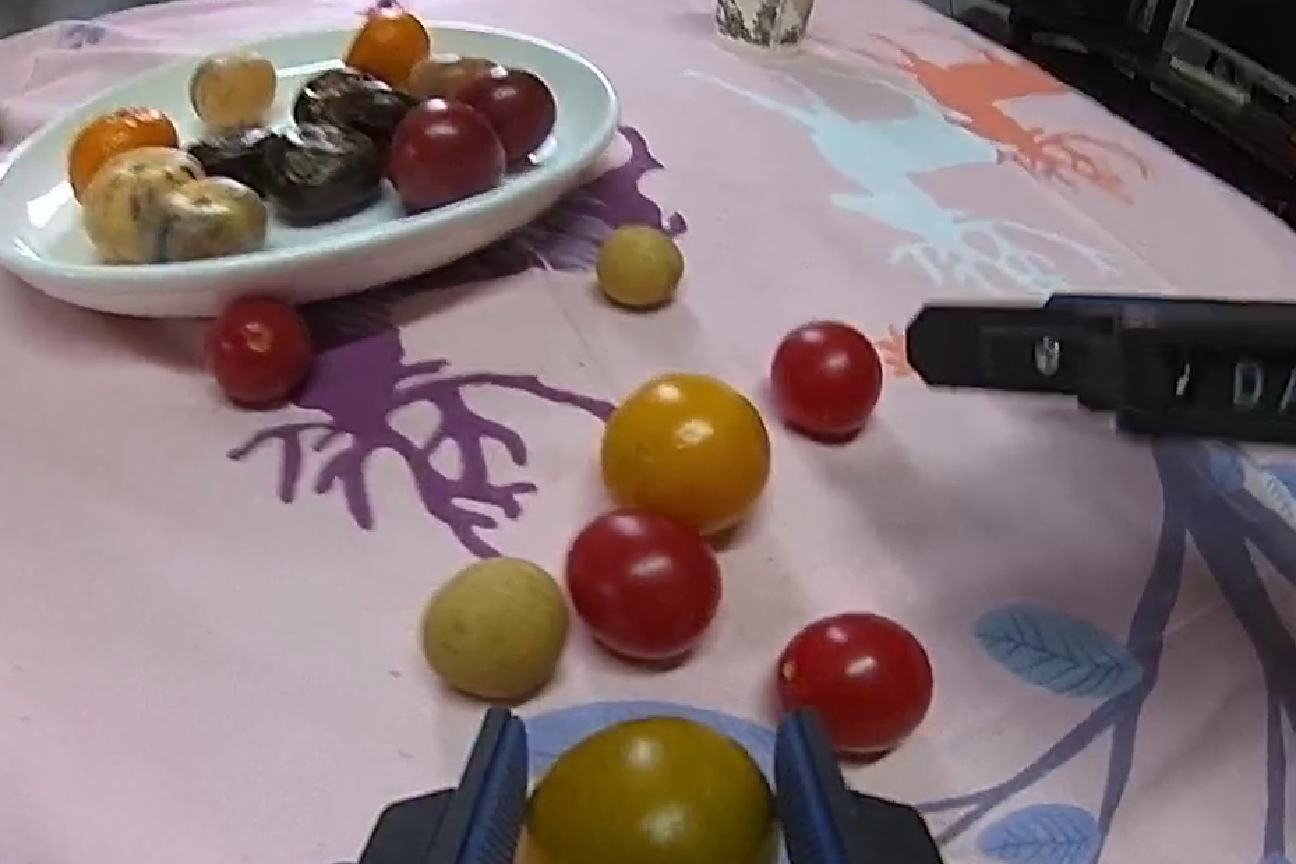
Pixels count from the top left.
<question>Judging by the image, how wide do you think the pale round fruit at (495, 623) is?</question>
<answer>Approx. 3 cm.</answer>
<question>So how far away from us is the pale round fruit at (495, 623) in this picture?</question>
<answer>Approx. 16 cm.</answer>
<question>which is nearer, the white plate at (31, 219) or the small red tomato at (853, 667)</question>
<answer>The small red tomato.</answer>
